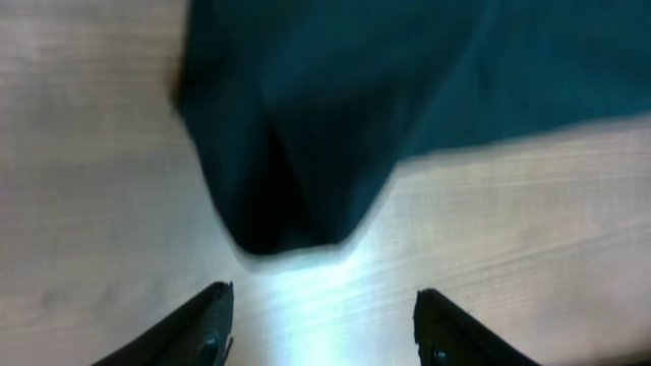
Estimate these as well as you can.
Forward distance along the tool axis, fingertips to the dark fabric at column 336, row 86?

Still 11.3cm.

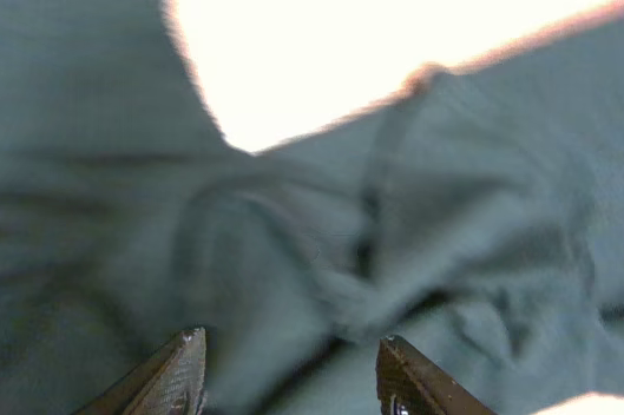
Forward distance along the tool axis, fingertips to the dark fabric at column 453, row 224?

Still 14.0cm.

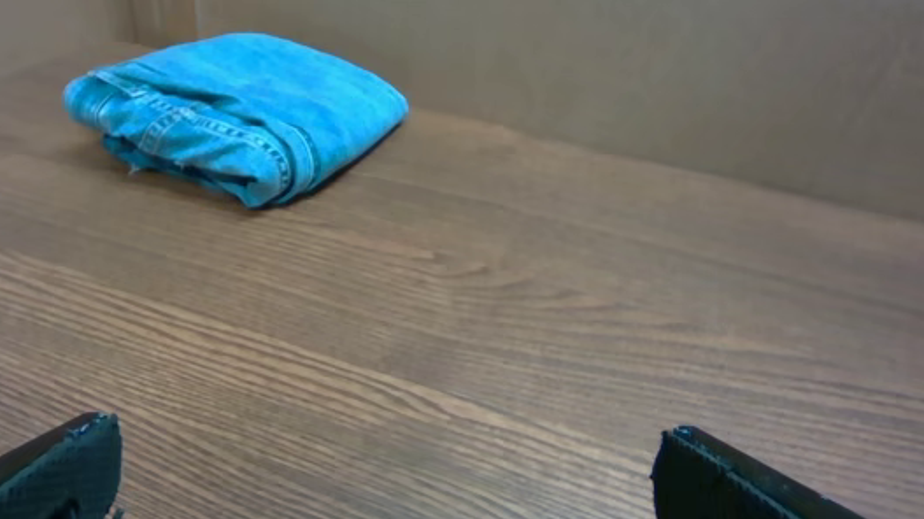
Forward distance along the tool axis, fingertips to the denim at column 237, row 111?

Still 35.6cm.

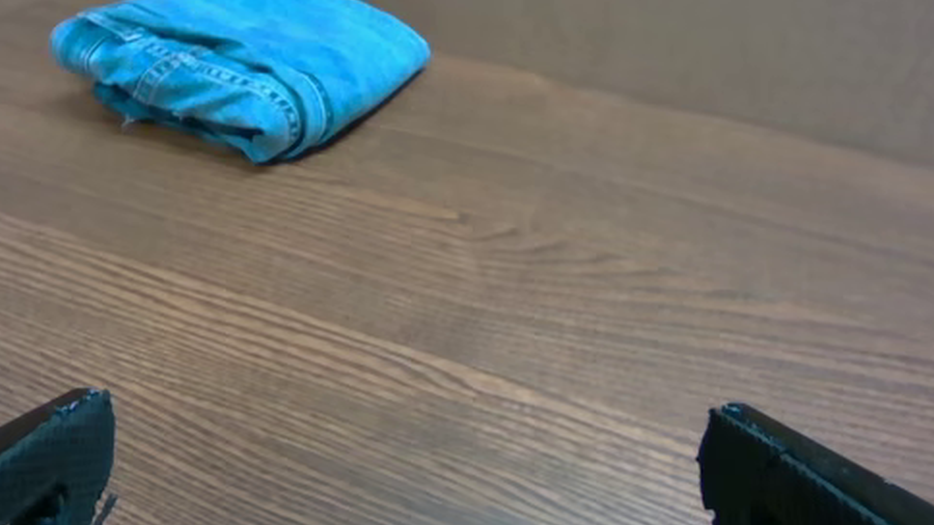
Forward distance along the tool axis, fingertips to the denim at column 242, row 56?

Still 35.8cm.

